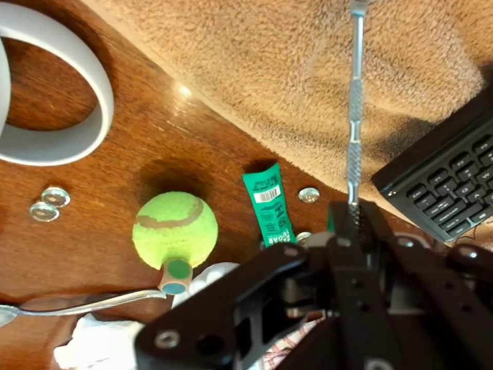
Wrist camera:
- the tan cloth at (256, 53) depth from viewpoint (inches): 9
